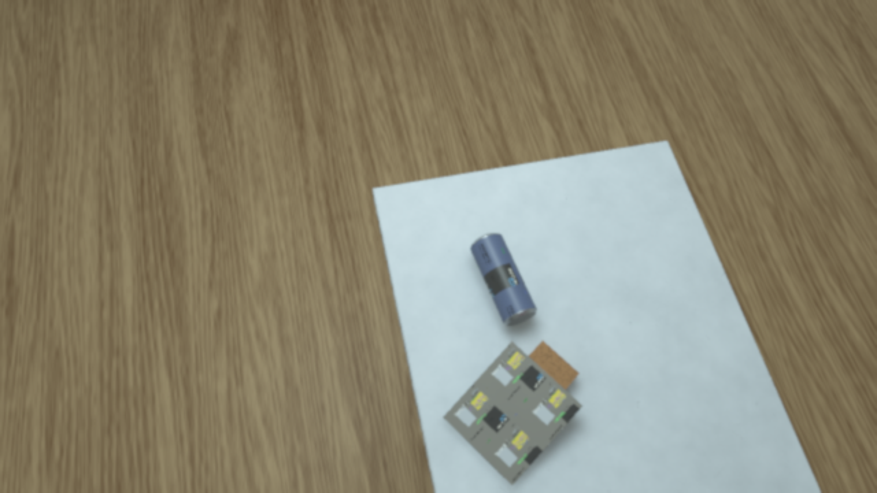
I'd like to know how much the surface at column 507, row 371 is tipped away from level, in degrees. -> 15
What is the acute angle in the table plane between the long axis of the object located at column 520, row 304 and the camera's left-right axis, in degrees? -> 68
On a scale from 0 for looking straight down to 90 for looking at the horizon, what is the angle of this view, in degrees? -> 25
